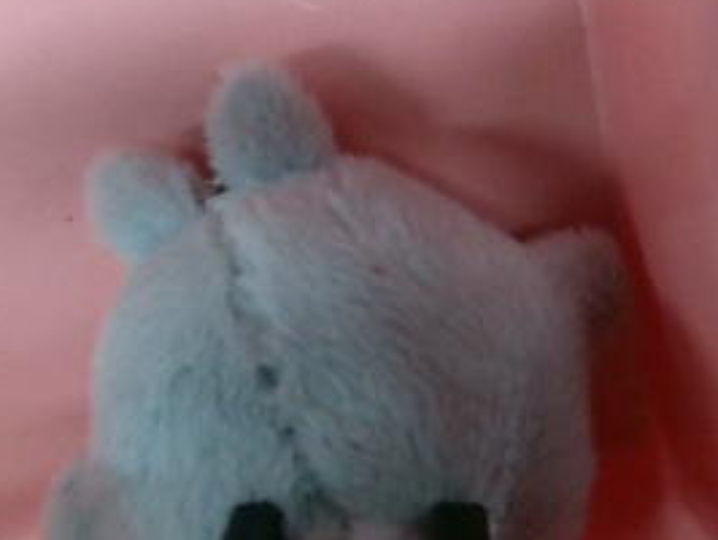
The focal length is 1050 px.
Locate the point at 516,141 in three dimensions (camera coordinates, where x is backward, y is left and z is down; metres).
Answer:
(-0.207, -0.032, -0.026)

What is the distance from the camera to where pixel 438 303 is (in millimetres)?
159

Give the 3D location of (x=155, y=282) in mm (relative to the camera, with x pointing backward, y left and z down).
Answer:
(-169, 32, 2)

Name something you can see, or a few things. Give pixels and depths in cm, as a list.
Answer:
- glossy pink bin (662,71): 15.3 cm

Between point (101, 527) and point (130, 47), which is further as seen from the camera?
point (130, 47)

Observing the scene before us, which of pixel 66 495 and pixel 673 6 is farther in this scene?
pixel 66 495

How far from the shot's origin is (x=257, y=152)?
0.592ft

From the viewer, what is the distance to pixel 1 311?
9.23 inches

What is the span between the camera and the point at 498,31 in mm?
199

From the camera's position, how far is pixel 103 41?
0.686 ft

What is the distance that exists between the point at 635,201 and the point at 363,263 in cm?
6.4

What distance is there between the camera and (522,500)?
6.10 inches

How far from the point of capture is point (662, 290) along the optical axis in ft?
0.620

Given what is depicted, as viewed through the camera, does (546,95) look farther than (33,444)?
No

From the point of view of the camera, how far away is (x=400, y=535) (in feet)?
0.471

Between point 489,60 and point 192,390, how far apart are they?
8.8 centimetres

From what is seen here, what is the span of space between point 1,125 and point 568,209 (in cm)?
11.8

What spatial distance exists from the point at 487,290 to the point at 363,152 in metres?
0.059
